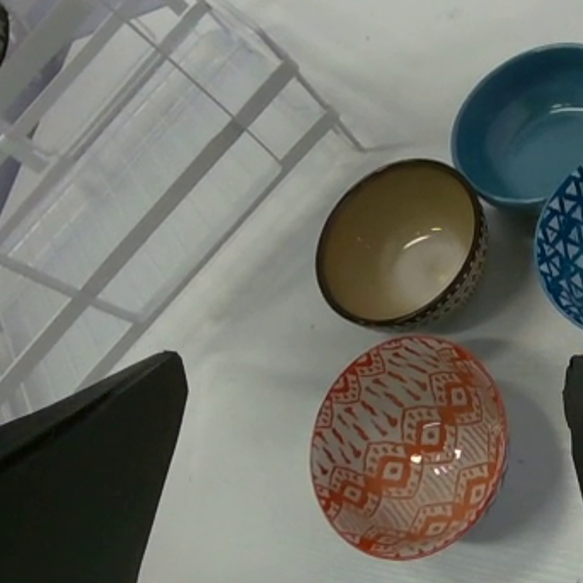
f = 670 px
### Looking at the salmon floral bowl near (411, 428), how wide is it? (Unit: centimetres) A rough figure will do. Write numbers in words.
Eleven centimetres.

